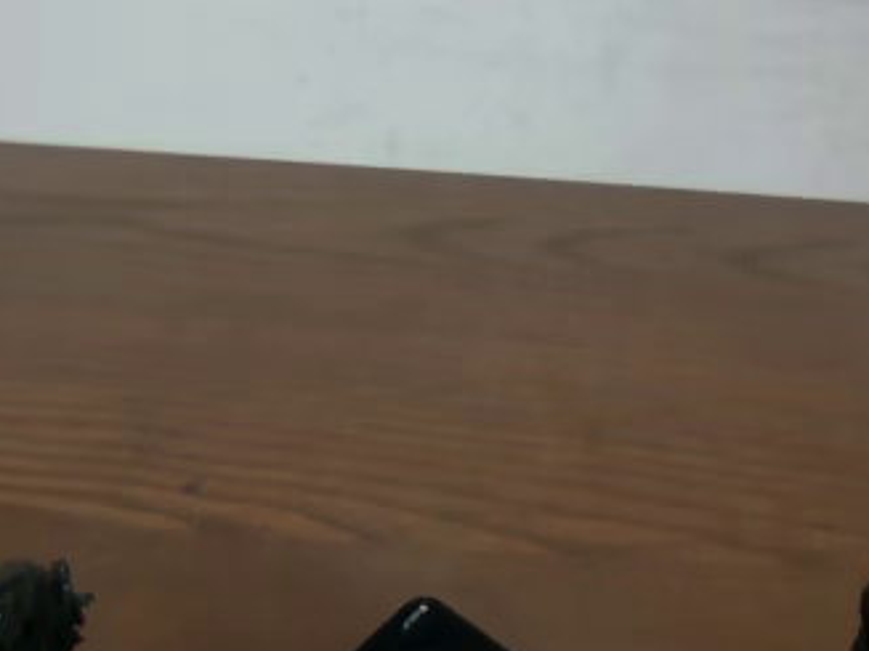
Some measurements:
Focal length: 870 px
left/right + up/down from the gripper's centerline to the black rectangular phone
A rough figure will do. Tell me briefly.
Just 1 cm to the left and 15 cm down.
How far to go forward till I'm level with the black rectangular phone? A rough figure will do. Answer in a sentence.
I'd say 13 cm.
